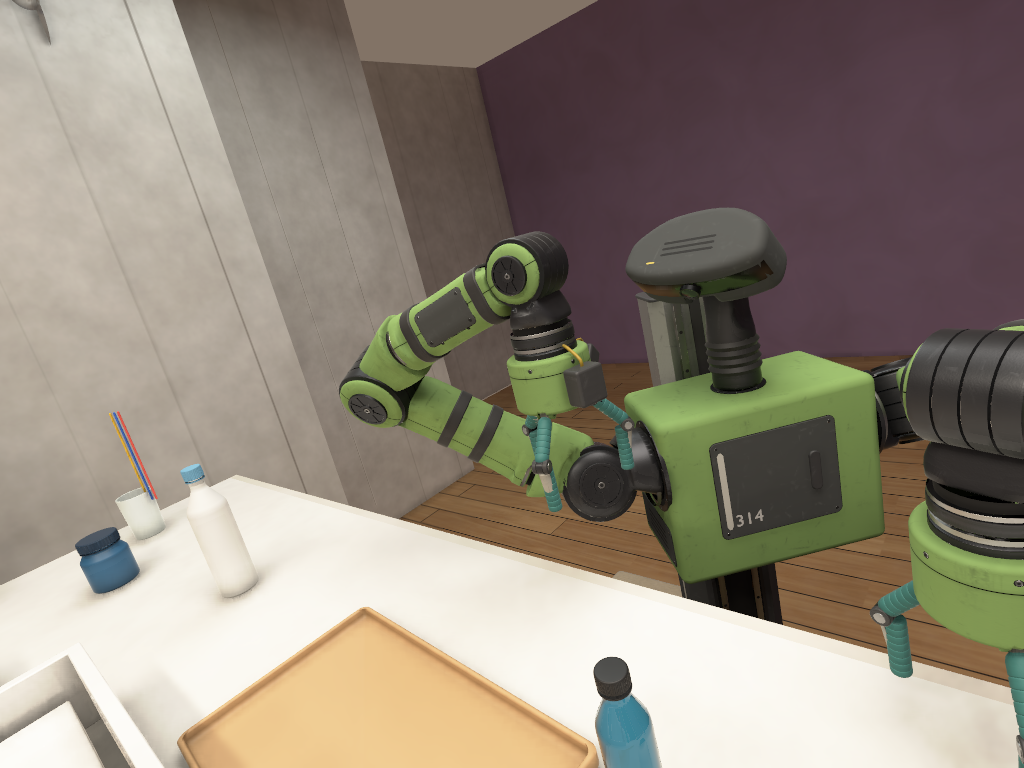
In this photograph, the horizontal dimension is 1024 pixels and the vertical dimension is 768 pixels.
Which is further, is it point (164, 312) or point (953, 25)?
point (953, 25)

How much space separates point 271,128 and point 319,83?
14.64 inches

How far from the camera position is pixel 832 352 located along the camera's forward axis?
377.8 cm

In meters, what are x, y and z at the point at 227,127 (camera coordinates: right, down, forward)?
(-1.202, -1.084, 2.365)

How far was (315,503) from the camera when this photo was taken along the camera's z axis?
108.7 cm

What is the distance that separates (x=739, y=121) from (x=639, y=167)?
0.760m

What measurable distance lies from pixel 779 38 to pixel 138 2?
3.319 metres

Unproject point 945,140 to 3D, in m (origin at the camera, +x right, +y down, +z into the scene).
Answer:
(2.356, -1.323, 3.042)

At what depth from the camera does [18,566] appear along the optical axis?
1.590 meters

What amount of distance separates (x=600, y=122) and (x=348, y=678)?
4.415 metres

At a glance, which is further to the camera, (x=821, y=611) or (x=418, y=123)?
(x=418, y=123)

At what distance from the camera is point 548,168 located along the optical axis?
15.395ft

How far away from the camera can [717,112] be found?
12.193ft

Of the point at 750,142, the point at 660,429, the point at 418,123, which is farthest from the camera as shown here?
the point at 418,123

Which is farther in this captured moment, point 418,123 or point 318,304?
point 418,123

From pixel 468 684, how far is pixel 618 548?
1834 mm

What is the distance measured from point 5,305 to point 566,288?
3.979m

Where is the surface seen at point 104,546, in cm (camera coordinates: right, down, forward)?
(-67.1, 26.8, 92.2)

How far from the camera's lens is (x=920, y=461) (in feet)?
7.705

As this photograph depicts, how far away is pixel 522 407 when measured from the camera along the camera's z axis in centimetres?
55.3

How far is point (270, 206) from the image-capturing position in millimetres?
2499

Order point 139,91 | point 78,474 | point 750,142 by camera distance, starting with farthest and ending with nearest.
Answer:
point 750,142 → point 139,91 → point 78,474

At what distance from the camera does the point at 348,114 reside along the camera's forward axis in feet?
9.138
